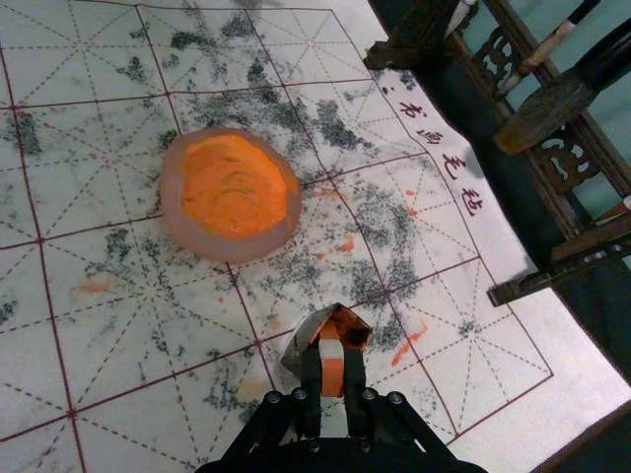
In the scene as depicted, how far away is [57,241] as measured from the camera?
225mm

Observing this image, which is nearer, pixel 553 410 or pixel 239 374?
pixel 239 374

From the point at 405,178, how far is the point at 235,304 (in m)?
0.17

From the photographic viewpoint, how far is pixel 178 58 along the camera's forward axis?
0.31 m

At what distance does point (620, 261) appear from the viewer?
0.36m

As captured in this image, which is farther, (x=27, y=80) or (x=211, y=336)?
(x=27, y=80)

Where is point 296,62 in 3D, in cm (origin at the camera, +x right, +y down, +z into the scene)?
(-1.5, -16.0, 35.5)

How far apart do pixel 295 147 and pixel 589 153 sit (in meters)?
0.21

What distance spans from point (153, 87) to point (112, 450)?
24.4cm

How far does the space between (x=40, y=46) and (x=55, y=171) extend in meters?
0.11

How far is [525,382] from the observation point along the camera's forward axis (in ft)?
0.90

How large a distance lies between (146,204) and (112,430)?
13.2 cm

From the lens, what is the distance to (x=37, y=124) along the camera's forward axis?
252 mm

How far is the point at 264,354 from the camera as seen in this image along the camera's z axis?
23.1 centimetres

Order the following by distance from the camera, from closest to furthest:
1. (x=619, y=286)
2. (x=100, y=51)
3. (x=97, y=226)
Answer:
(x=97, y=226), (x=100, y=51), (x=619, y=286)

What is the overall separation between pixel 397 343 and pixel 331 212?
0.340ft

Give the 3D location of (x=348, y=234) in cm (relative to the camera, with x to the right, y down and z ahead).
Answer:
(2.6, -0.2, 28.3)

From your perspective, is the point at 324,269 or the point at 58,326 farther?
the point at 324,269

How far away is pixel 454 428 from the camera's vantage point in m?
0.24

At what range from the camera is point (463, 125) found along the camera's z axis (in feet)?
1.26

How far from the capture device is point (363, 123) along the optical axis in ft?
1.14

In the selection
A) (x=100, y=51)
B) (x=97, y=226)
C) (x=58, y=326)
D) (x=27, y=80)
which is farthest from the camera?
(x=100, y=51)

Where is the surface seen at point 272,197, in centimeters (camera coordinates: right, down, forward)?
(-2.7, -2.7, 26.4)
